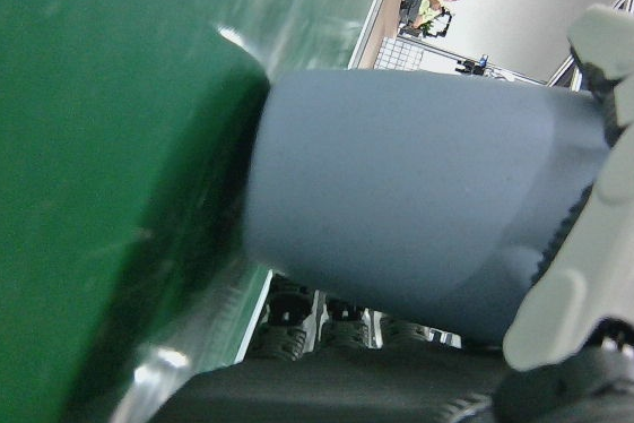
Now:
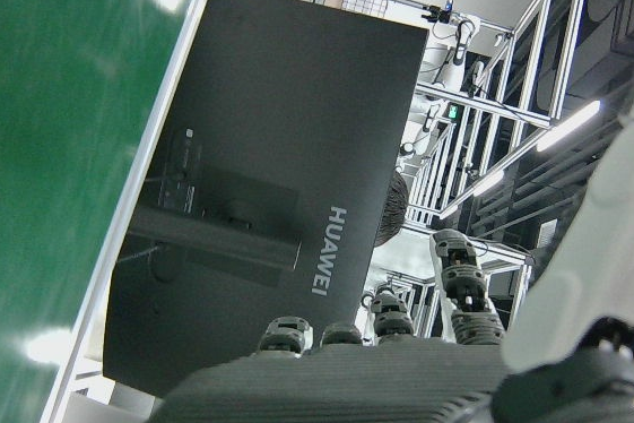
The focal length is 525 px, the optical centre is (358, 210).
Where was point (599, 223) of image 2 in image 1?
on the gripper
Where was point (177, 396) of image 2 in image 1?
on the gripper
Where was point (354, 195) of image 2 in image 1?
hidden
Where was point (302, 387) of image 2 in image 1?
on the gripper
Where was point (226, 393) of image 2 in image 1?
on the gripper
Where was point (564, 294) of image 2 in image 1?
on the gripper
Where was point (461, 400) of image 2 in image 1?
on the gripper
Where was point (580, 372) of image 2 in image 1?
on the gripper
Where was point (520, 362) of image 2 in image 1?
on the gripper
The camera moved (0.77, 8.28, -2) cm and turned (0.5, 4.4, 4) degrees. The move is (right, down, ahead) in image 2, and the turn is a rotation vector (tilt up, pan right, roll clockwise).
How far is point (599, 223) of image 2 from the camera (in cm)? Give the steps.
Same point in image 1: it moves with the camera, so can't triangulate
Estimated depth ≈ 7.3 cm
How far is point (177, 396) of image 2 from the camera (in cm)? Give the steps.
Same point in image 1: it moves with the camera, so can't triangulate
Estimated depth ≈ 8.6 cm
